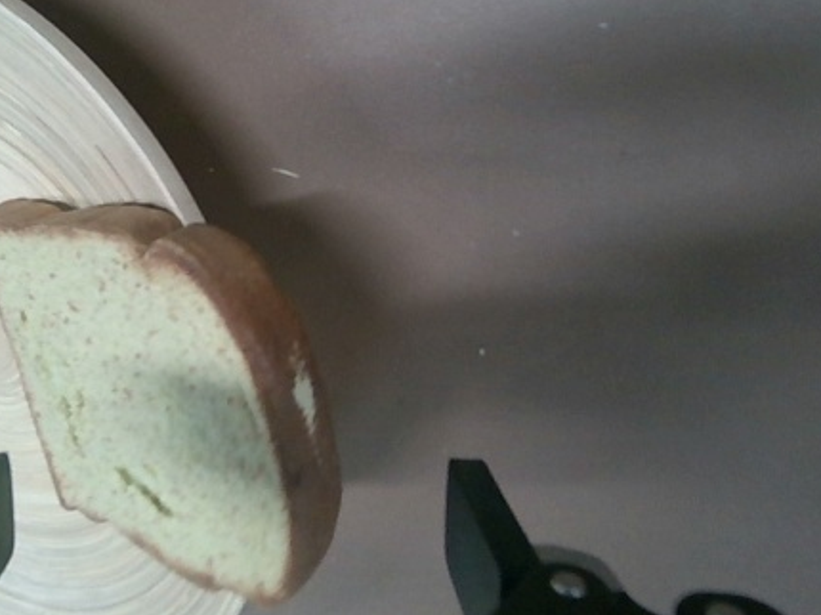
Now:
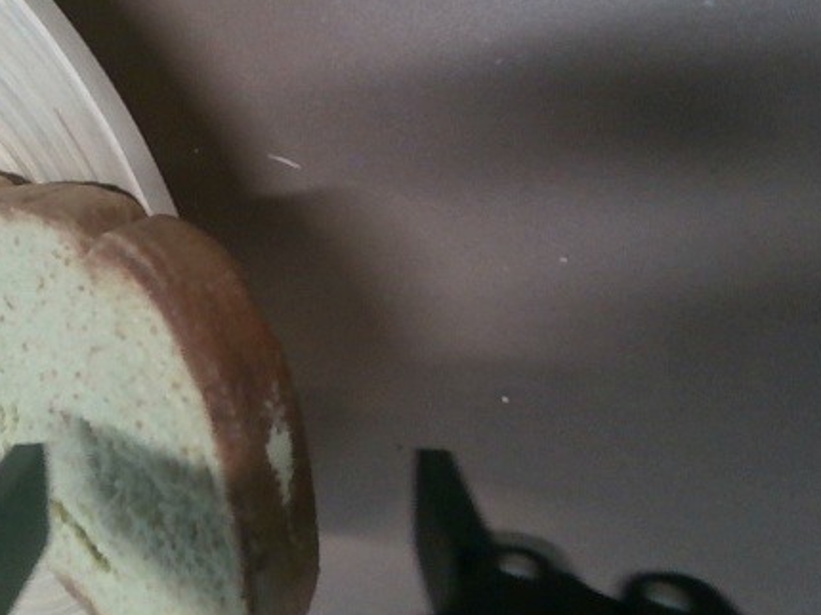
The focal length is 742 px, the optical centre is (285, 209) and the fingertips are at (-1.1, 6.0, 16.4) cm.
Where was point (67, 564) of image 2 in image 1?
[134, 520]
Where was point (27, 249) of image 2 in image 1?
[89, 260]
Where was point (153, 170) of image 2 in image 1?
[183, 188]
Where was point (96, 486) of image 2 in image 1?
[158, 446]
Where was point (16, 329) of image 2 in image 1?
[80, 327]
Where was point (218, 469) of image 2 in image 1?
[259, 410]
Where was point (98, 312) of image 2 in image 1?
[154, 302]
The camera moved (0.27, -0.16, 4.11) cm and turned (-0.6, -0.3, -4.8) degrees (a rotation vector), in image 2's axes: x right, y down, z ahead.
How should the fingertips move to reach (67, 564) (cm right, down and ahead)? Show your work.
In image 1: (134, 520)
Lens distortion: small
With the camera's turn undone = (134, 520) rotated by (0.6, 0.3, 4.8) degrees = (114, 497)
Disparity in y = 497 - 564 = -67 px
Pixels from centre = 497 - 209 = 288 px
Depth = (focal length × move down - pixels from centre × move ahead) / disparity = (742 × (-0.16) - 288 × 4.11) / (-67) = (-118.72 - 1183.68) / (-67) = -1302.4 / (-67) = 19.4 cm
Right of the camera ≈ -5.8 cm
Down from the camera ≈ 9.4 cm
From the fingertips = (right, down, depth) - fingertips = (-5.8, 9.4, 19.4) - (-1.1, 6.0, 16.4) = (-4.7, 3.4, 3.0) cm
Would closing now pinch that exact spot? no
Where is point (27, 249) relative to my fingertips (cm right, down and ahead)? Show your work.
In image 1: (89, 260)
Lens distortion: small
With the camera's turn undone = (89, 260) rotated by (0.6, 0.3, 4.8) degrees = (90, 236)
Disparity in x = 90 - 27 = 63 px
Pixels from centre = 90 - 285 = -195 px
Depth = (focal length × move right - pixels from centre × move ahead) / disparity = (742 × 0.27 - (-195) × 4.11) / 63 = (200.34 - (-801.45)) / 63 = 1001.79 / 63 = 15.9 cm
Right of the camera = (x - centre x) × depth / focal length = (27 - 285) × 15.9 / 742 = -5.5 cm
Down from the camera = (y - centre y) × depth / focal length = (249 - 209) × 15.9 / 742 = 0.9 cm
From the fingertips = (right, down, depth) - fingertips = (-5.5, 0.9, 15.9) - (-1.1, 6.0, 16.4) = (-4.4, -5.1, -0.5) cm
Would closing now pinch that exact spot? no
